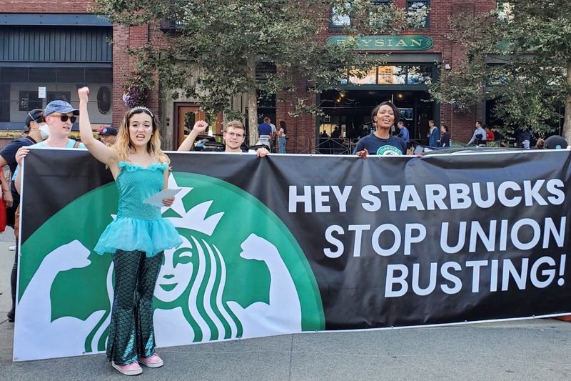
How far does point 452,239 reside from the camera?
5.11 metres

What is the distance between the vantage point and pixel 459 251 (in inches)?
202

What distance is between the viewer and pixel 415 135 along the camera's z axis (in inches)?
926

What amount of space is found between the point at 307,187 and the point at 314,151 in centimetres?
1809

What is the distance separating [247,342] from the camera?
4746 mm

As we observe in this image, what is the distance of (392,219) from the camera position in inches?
198

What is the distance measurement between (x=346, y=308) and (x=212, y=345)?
3.82 ft

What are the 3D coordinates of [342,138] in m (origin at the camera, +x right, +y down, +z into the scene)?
(2.32, -2.10, 23.33)

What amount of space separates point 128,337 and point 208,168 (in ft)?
4.81

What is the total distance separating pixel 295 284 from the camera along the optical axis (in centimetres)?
483

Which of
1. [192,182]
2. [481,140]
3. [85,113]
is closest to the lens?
[85,113]

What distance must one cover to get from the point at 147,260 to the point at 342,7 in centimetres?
1466

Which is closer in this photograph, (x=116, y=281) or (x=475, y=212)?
(x=116, y=281)

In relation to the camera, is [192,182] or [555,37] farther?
[555,37]

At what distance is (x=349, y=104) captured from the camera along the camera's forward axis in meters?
23.4

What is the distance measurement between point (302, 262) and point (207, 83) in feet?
45.7

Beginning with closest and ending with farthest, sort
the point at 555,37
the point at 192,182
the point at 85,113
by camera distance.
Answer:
the point at 85,113, the point at 192,182, the point at 555,37

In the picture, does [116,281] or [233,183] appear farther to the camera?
[233,183]

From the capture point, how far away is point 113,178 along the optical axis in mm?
4496

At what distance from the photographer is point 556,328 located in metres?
5.28

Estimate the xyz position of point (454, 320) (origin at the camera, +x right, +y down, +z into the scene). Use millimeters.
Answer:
(1487, 1145, 5094)

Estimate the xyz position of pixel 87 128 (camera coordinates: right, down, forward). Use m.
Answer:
(-1.32, -0.41, 3.85)

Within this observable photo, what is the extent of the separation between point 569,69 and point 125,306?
17061 millimetres
